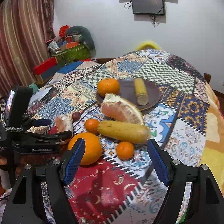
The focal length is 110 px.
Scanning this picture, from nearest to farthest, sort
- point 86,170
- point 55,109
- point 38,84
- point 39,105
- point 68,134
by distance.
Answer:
point 86,170
point 68,134
point 55,109
point 39,105
point 38,84

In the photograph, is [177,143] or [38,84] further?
[38,84]

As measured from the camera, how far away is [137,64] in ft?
1.560

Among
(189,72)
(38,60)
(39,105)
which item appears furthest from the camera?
(38,60)

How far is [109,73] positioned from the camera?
442mm

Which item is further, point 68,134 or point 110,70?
point 110,70

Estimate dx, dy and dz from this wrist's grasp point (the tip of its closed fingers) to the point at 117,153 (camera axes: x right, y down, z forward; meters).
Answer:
(0.003, 0.033, 0.049)

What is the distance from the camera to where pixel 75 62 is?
3.454 feet

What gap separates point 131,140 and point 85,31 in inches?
68.14

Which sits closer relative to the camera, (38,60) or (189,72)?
(189,72)

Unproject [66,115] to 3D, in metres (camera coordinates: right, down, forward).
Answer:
(-0.129, 0.009, 0.282)

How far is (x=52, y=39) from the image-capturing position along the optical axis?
54.31 inches

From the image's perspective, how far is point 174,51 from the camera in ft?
3.428

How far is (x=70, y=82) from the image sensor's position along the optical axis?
0.435 m

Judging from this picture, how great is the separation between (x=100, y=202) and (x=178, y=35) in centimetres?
153.6

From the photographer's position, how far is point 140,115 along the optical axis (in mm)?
206

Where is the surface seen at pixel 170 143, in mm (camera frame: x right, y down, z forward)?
(114, 62, 181)

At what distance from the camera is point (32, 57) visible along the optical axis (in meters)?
1.217

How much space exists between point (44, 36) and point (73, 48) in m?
0.749

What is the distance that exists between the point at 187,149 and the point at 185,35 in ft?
4.559

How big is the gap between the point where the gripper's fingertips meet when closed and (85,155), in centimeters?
6.4

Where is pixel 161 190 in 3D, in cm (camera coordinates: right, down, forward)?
(7.8, 12.5, 12.3)

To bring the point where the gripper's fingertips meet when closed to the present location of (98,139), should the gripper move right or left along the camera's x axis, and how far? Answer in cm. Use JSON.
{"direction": "left", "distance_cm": 2.9}

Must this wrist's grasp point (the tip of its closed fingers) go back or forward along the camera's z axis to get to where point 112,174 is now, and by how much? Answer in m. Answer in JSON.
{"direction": "forward", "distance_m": 0.027}

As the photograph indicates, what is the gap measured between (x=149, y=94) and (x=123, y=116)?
13.7 cm

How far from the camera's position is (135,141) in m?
0.174

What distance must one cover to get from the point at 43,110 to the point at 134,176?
0.323m
